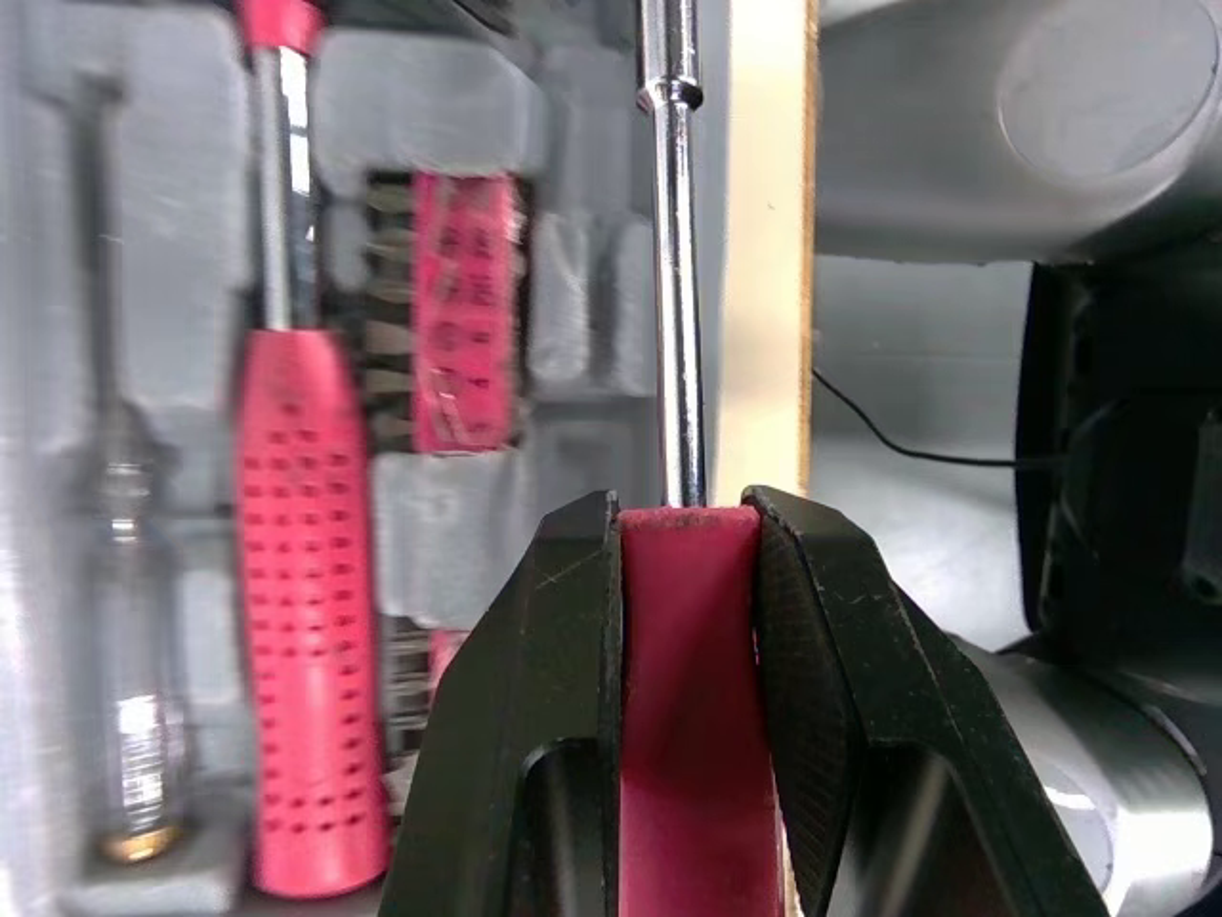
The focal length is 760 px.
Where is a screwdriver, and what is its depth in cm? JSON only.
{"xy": [302, 476], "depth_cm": 12.7}
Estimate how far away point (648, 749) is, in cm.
8.3
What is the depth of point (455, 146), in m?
0.126
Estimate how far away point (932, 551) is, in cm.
89.2
